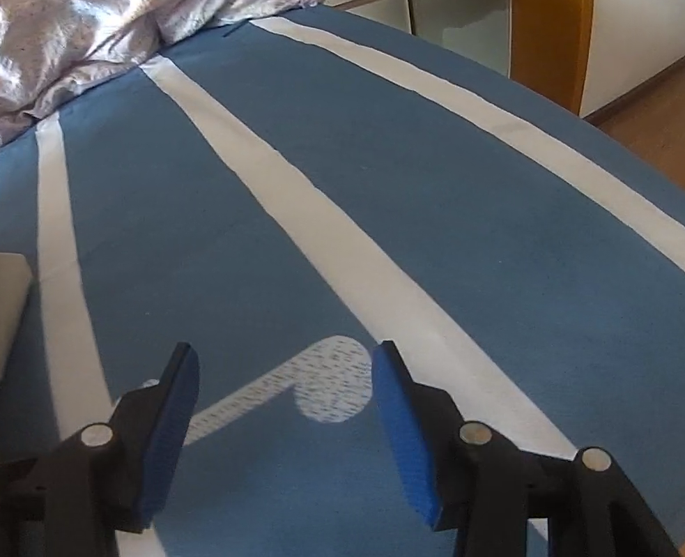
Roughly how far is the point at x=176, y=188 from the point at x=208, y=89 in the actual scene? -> About 12.7 cm.
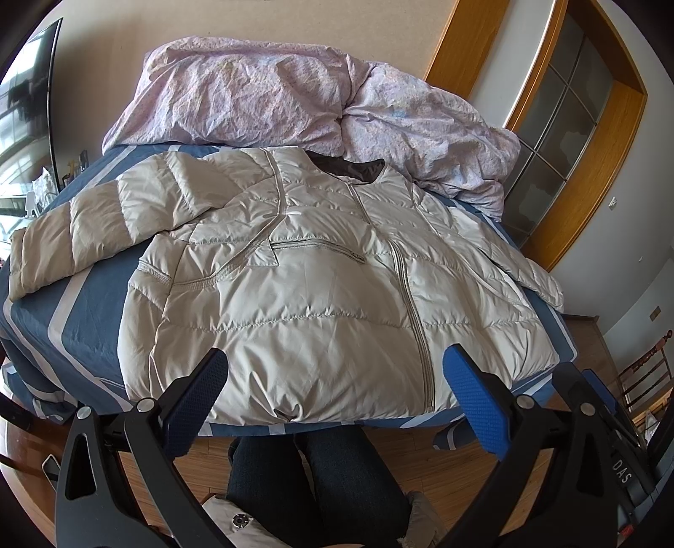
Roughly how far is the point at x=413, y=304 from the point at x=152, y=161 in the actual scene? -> About 44.6 cm.
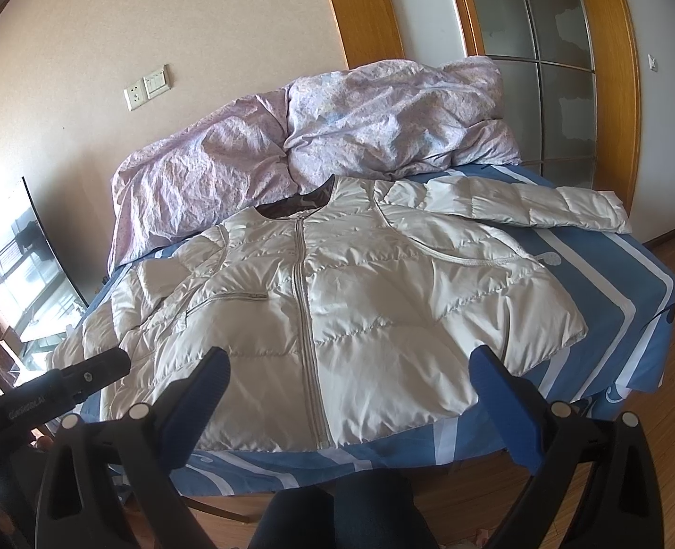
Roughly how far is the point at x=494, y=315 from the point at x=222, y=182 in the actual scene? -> About 62.1 cm.
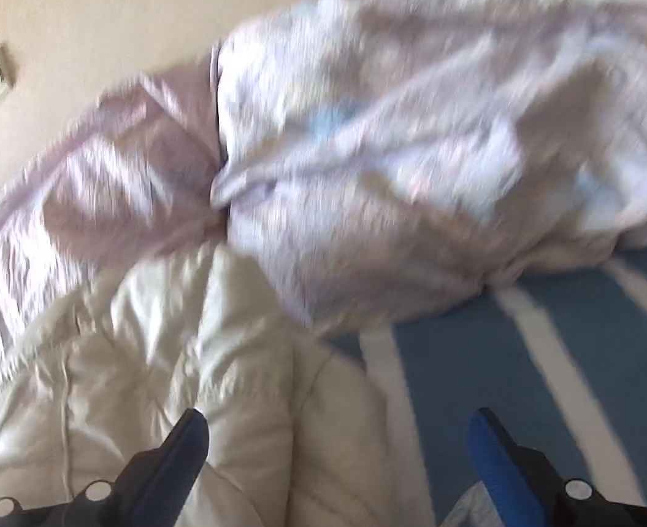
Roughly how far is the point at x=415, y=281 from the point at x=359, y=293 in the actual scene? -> About 5.2 cm.
